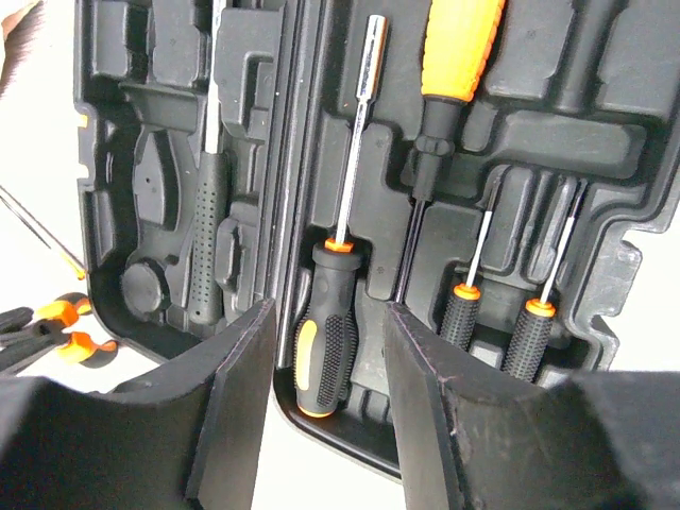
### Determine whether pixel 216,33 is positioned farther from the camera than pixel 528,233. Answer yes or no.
yes

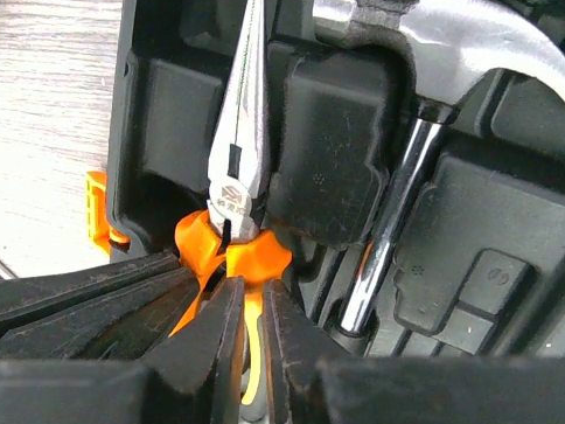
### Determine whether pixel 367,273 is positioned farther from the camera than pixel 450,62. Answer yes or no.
yes

